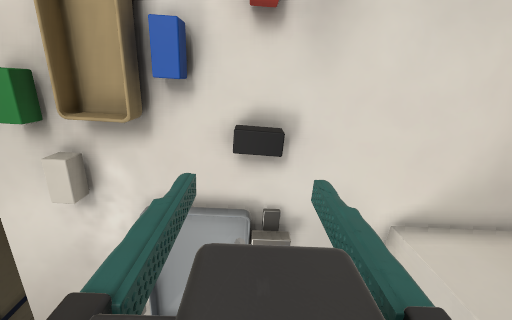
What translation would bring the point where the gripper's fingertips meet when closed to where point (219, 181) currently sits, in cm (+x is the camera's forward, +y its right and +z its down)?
(16.2, -5.0, 1.0)

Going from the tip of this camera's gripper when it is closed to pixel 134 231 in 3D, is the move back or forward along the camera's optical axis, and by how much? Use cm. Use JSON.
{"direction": "back", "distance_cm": 6.8}

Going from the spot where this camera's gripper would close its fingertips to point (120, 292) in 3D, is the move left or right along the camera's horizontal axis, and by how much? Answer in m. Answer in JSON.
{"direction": "left", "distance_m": 0.040}

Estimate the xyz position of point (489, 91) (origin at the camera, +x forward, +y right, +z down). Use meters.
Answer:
(0.295, 0.289, -0.085)

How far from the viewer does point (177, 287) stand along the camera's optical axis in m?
0.39

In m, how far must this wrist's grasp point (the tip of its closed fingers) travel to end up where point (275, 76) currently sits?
0.17

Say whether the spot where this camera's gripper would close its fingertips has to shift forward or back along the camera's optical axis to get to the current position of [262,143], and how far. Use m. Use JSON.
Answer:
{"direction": "forward", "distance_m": 0.114}

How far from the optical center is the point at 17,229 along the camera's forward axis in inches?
13.78

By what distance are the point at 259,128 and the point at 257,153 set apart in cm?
3.1

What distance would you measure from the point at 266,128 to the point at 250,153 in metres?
0.04

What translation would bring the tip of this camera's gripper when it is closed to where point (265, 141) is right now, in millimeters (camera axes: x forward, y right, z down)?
(113, 12, -41)

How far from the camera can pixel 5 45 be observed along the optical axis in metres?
0.27

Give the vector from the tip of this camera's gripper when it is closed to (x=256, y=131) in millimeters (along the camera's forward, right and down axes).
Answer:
(110, 1, -52)

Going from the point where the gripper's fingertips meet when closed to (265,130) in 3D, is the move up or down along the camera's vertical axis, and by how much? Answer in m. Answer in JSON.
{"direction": "up", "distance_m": 0.054}

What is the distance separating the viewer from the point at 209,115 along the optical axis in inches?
11.80

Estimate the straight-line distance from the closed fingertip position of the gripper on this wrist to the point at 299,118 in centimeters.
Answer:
16.3

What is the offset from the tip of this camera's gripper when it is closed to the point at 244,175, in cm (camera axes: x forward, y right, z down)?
(16.0, -1.5, 0.2)

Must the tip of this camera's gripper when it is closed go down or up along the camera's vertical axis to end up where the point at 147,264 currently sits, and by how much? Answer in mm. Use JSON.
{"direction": "down", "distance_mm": 19}

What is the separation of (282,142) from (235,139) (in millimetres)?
55

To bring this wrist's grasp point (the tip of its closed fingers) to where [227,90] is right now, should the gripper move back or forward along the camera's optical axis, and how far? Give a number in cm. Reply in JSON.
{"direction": "forward", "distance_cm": 12.3}
